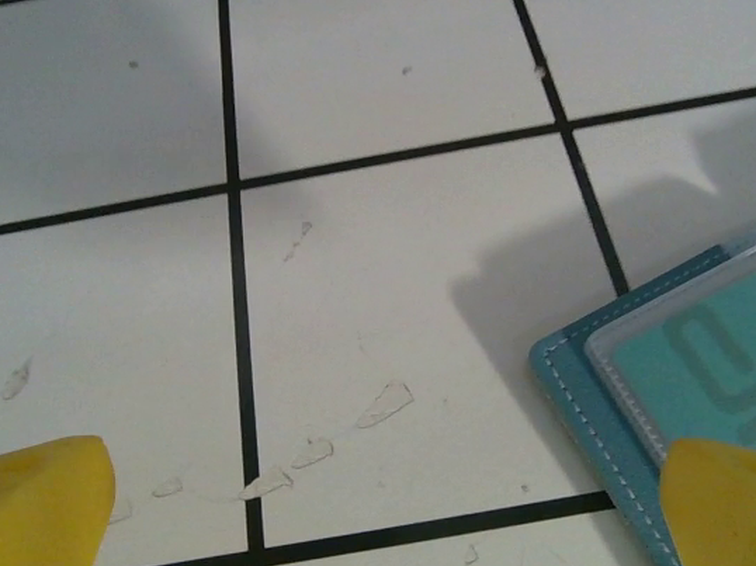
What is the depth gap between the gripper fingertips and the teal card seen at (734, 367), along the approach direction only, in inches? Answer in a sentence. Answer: Depth-wise, along the approach, the teal card seen at (734, 367) lies in front of the fingers by 1.3 in.
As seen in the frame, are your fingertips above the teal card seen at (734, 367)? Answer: No.
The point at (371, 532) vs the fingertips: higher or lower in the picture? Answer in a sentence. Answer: The point at (371, 532) is lower in the picture.
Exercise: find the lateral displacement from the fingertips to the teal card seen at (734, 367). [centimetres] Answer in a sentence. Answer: Relative to the jaws, the side-to-side position of the teal card seen at (734, 367) is 7.9 cm to the right.
